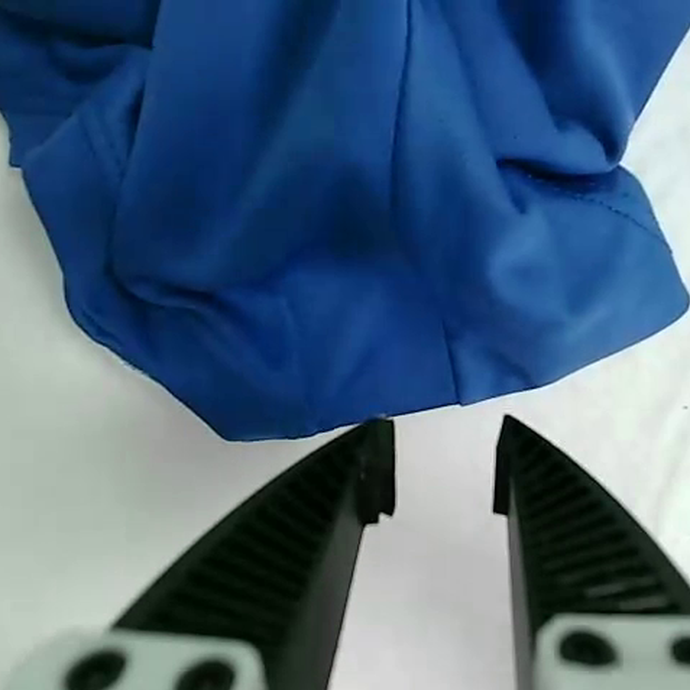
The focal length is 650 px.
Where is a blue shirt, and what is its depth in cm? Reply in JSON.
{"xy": [356, 201], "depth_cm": 13.7}
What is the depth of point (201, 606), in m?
0.08
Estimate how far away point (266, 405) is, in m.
0.18
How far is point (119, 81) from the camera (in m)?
0.15
